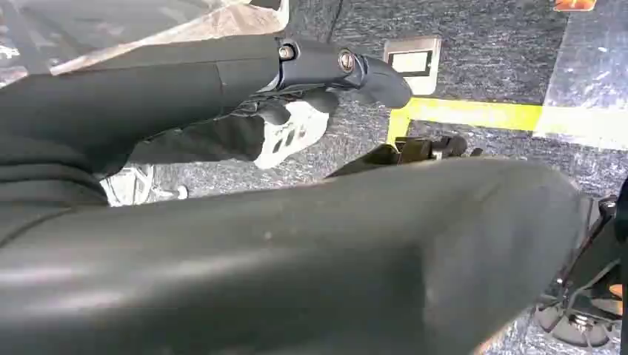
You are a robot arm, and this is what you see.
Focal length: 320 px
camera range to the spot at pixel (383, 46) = 27.5 inches.
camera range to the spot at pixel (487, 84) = 23.4 inches.
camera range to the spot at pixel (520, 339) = 21.6 inches.
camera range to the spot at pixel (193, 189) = 41.8 inches.
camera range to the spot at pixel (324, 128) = 30.5 inches.
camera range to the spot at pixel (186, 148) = 25.4 inches.
